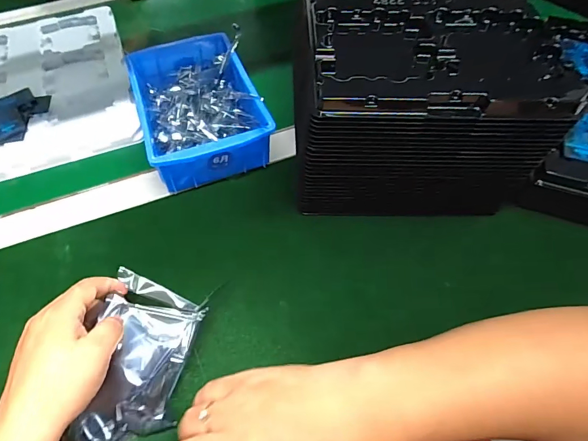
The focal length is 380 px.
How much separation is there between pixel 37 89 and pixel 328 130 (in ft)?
1.45

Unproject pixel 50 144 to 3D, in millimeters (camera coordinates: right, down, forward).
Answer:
(-305, -94, 446)

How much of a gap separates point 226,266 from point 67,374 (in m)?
0.16

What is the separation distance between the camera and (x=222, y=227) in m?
0.39

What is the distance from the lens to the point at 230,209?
40.4 cm

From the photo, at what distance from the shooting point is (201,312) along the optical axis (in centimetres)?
32.1

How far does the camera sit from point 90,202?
0.41 meters

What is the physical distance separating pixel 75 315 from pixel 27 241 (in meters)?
0.17

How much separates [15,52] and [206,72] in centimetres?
32.3

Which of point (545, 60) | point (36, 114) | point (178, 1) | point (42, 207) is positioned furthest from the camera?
point (178, 1)

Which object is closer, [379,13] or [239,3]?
[379,13]

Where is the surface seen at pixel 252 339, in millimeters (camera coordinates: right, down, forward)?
(-37, 103, 340)

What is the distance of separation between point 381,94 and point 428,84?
40mm

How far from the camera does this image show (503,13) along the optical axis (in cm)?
36.9

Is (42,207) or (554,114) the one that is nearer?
(554,114)

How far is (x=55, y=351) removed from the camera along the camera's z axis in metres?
0.25

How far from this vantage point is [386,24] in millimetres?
372

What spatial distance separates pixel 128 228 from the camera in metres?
0.39

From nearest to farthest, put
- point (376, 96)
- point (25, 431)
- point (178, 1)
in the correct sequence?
point (25, 431) → point (376, 96) → point (178, 1)

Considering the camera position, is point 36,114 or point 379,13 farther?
point 36,114

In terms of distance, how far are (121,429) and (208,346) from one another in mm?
89

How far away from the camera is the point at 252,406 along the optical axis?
0.769ft

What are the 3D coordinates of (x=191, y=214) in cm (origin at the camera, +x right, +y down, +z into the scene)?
(-11.0, -0.6, 39.9)
